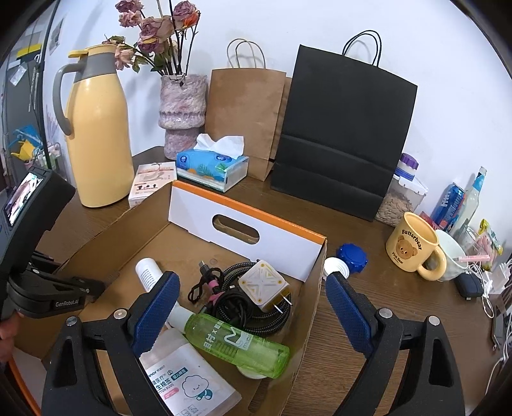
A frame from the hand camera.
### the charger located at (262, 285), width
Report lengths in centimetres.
around 4.7 cm

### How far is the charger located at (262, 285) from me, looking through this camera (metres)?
around 0.190 m

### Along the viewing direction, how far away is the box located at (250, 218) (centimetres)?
around 23.7 cm

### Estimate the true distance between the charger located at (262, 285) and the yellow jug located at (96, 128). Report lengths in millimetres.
around 344 mm

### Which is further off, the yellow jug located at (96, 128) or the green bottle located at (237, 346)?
the yellow jug

